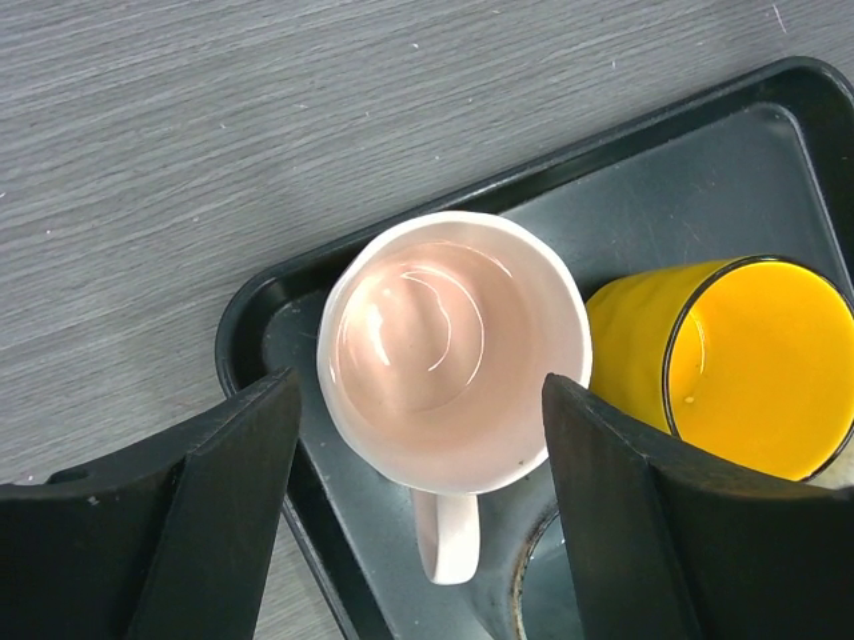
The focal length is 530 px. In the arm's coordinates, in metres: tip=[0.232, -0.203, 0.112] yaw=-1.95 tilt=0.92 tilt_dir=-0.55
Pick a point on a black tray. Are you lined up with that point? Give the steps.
Black tray: pixel (739, 170)
Where the gripper would land if lowered straight down: (378, 363)
Error right in the picture ~ 0.195 m
Error up in the picture ~ 0.105 m
Picture right, in the arm's axes = (cos(yaw), sin(yaw)) = (cos(-1.95), sin(-1.95)) = (-0.370, -0.929)
Picture up, in the arm's axes = (-sin(yaw), cos(yaw)) = (0.929, -0.370)
Move = error right * picture right + error up * picture up = 0.195 * (-0.370, -0.929) + 0.105 * (0.929, -0.370) = (0.025, -0.220) m
Target = tip + move = (0.232, -0.203) + (0.025, -0.220) = (0.257, -0.423) m
Length of the move = sqrt(0.025**2 + (-0.220)**2) = 0.221 m
Lined up (within 0.02 m)? 0.221 >= 0.02, so no
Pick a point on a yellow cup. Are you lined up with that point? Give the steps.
Yellow cup: pixel (727, 354)
Where the gripper would land if lowered straight down: (378, 363)
Error right in the picture ~ 0.165 m
Error up in the picture ~ 0.005 m
Picture right, in the arm's axes = (cos(yaw), sin(yaw)) = (cos(-1.95), sin(-1.95)) = (-0.370, -0.929)
Picture up, in the arm's axes = (-sin(yaw), cos(yaw)) = (0.929, -0.370)
Move = error right * picture right + error up * picture up = 0.165 * (-0.370, -0.929) + 0.005 * (0.929, -0.370) = (-0.056, -0.155) m
Target = tip + move = (0.232, -0.203) + (-0.056, -0.155) = (0.176, -0.358) m
Length of the move = sqrt((-0.056)**2 + (-0.155)**2) = 0.165 m
Lined up (within 0.02 m)? 0.165 >= 0.02, so no
